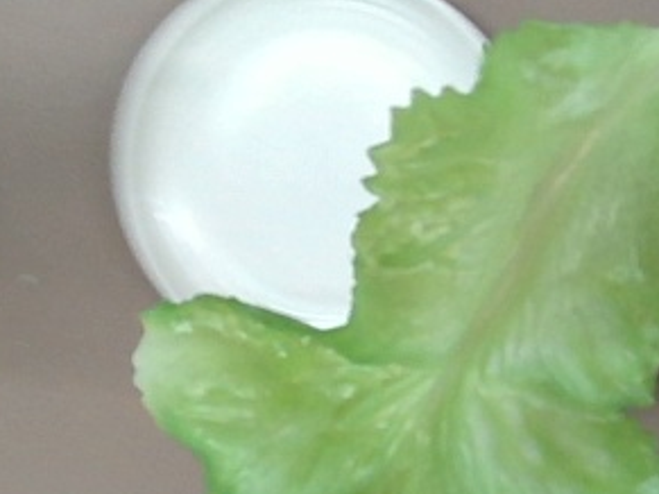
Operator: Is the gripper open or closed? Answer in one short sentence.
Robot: I can't tell, because no gripper fingers are visible in the photo.
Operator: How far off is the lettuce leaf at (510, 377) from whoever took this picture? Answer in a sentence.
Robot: The lettuce leaf at (510, 377) lies at roughly 6 inches from the camera.
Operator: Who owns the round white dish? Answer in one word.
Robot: Unknown
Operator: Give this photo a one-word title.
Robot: Lettuce
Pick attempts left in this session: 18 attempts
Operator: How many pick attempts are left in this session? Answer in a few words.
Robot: 18 attempts left
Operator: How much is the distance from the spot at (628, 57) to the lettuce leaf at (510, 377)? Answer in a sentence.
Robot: Measured in 3D, the distance from the spot at (628, 57) to the lettuce leaf at (510, 377) is 2 inches.
